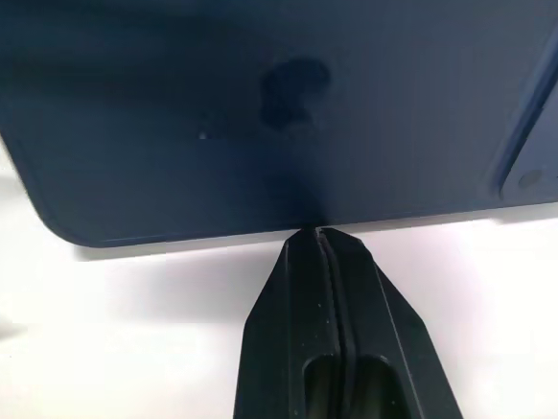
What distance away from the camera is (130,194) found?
0.264 ft

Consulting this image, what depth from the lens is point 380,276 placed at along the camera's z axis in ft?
0.236

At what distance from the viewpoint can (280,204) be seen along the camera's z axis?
3.48 inches

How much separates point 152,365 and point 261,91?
6.8cm

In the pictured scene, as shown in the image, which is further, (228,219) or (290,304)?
(228,219)

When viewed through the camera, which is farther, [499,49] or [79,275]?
[79,275]

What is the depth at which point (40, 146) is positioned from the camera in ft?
0.230

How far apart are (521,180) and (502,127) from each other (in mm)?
21

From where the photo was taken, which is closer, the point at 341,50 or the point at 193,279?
the point at 341,50

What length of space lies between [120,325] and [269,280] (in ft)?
0.152

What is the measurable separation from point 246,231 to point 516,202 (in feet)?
0.240

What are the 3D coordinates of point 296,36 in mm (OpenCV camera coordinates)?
(3, -29, 63)

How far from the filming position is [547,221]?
0.116m

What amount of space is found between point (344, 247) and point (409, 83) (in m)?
0.034

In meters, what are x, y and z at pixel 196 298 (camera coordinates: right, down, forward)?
(-0.021, 0.023, 0.097)

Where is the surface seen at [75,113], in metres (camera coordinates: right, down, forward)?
(-0.036, -0.017, 0.067)

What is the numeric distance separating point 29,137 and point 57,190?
0.49 inches

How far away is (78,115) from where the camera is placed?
0.220 ft

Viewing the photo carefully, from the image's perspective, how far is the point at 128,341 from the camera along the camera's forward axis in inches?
3.61

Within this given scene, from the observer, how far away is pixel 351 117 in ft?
0.245

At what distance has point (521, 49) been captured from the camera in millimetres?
71
